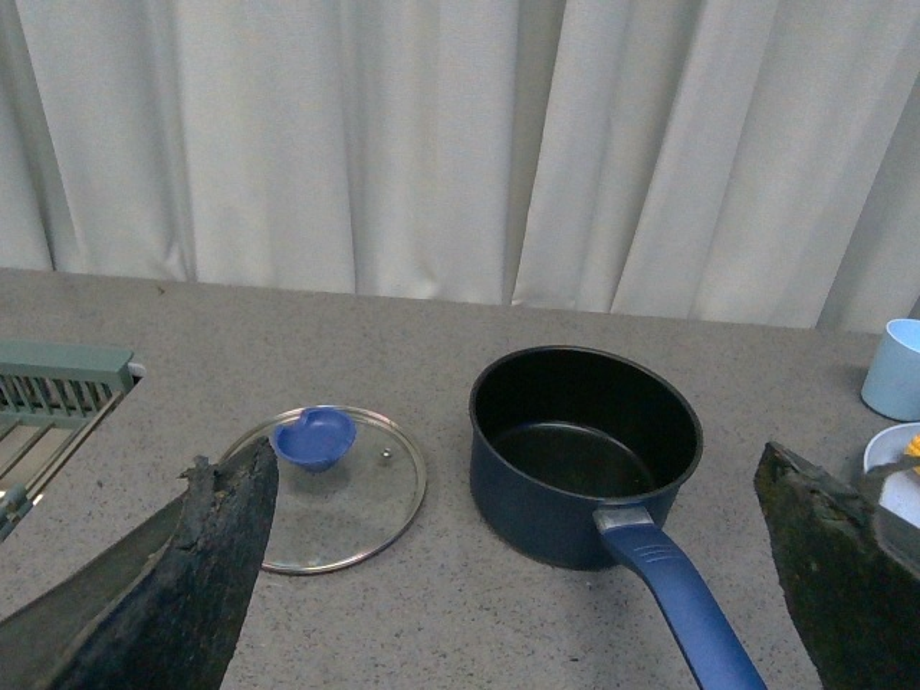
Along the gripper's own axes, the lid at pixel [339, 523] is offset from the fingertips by 4 in to the left, 10 in down and 9 in forward.
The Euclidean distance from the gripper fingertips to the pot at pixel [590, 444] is 17 in.
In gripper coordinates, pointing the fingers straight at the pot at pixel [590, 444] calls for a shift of 4 in to the right and 10 in down.
